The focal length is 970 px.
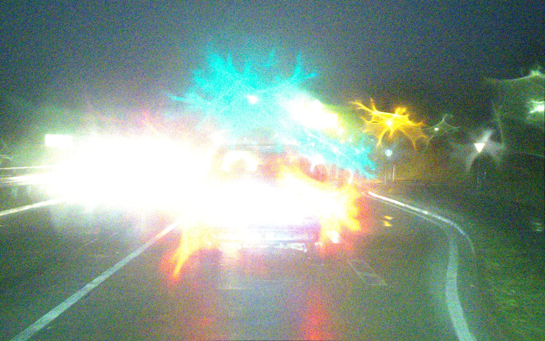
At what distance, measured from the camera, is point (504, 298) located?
32.4 feet

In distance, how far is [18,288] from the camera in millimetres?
11172

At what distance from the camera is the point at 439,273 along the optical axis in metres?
13.2

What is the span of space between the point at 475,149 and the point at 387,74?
1092 centimetres

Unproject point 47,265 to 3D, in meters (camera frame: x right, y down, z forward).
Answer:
(-3.11, 1.36, 13.56)

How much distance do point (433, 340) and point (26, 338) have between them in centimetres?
353

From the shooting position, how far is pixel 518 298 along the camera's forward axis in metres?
9.90

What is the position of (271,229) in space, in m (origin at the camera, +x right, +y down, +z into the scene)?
(0.02, 0.79, 12.56)

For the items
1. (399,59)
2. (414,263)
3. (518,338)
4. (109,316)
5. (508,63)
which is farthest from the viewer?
(399,59)

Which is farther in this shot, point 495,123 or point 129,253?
point 495,123

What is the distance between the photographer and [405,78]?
62.2 meters

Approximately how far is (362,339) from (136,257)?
7142 mm

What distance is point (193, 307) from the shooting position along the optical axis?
9.99m

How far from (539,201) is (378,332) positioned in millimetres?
28162

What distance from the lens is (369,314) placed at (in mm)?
9757

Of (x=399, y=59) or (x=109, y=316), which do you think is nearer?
(x=109, y=316)

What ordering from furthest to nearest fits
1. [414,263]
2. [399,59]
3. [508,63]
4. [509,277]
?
1. [399,59]
2. [508,63]
3. [414,263]
4. [509,277]

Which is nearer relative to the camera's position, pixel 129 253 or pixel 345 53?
pixel 129 253

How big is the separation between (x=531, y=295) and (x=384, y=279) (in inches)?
102

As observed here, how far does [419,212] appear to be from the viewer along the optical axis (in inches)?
1136

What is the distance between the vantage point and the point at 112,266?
1357 cm

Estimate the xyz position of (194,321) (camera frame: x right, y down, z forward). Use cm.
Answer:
(-71, 142, 900)

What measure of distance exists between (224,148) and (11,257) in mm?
3691
